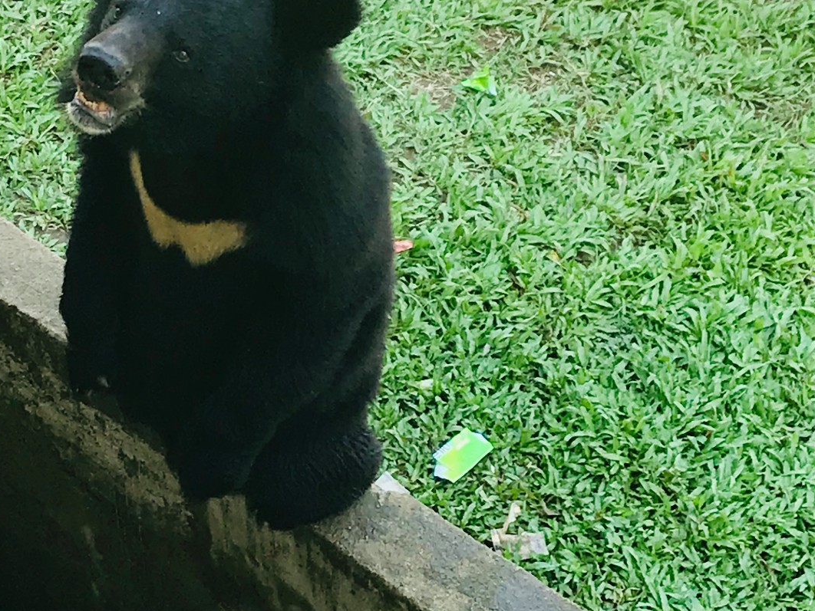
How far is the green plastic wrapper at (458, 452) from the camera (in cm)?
365.0
